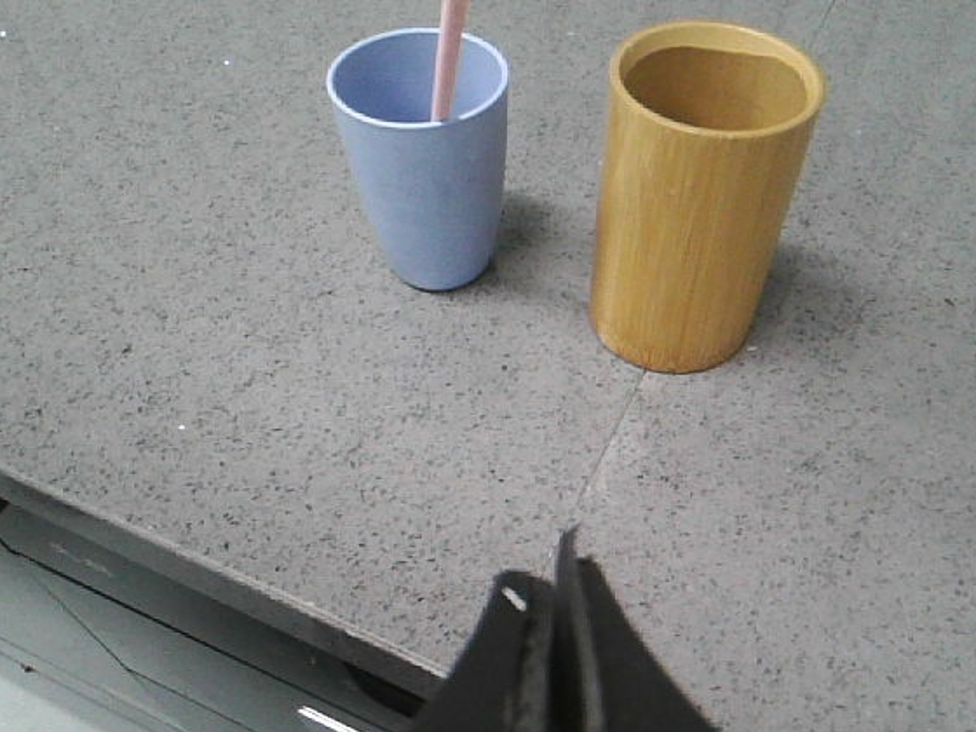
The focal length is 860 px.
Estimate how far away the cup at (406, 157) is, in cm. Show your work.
Real span ≈ 7.2 cm
Endpoints: (352, 174), (505, 128)
Span in the image = √((505 - 352)² + (174 - 128)²) = 160 px
Distance = focal length × real span / span in the image = 860 × 7.2 / 160 = 38.7 cm
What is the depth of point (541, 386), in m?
0.403
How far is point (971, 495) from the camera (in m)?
0.366
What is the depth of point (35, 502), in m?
0.383
